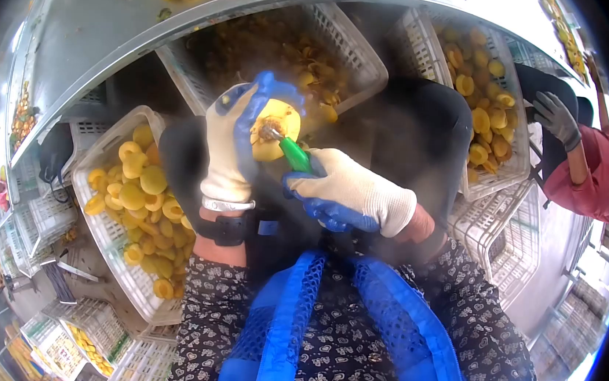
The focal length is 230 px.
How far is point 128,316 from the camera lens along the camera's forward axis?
769mm

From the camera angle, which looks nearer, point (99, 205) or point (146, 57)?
point (99, 205)

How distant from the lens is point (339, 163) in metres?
0.214

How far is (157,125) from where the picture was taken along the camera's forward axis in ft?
1.237

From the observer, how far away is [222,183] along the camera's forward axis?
22.6 centimetres

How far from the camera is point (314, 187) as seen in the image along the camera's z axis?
0.214m

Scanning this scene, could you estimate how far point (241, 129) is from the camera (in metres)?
0.206

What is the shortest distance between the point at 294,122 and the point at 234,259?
0.178 m

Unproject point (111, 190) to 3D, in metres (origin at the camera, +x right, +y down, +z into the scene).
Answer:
(-0.463, -0.008, 0.397)

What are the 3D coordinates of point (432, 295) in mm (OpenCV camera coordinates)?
(164, 128, 227)

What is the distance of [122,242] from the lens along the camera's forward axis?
19.59 inches

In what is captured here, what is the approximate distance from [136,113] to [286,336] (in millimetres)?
487

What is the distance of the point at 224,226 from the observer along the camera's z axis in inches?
9.36

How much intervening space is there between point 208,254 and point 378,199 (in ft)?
0.639

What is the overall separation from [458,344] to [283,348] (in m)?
0.183

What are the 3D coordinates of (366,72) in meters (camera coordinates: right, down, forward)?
(0.138, -0.256, 0.430)

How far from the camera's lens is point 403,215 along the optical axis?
0.200m

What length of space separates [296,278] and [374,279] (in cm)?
7.5

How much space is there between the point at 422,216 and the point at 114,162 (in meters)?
0.755
